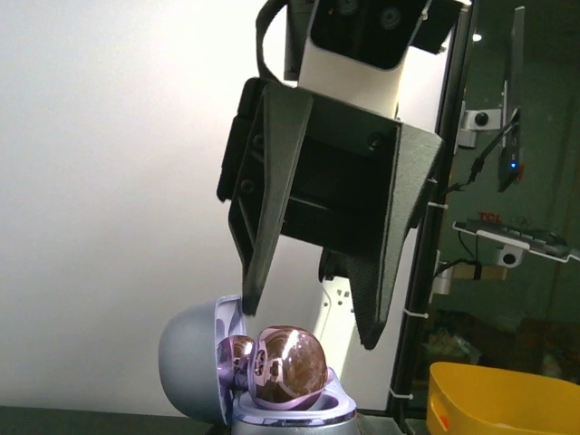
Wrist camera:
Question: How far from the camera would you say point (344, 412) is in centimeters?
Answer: 8.3

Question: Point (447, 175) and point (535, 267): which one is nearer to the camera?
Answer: point (447, 175)

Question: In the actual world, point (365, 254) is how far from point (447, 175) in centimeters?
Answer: 61.8

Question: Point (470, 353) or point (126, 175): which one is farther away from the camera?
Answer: point (470, 353)

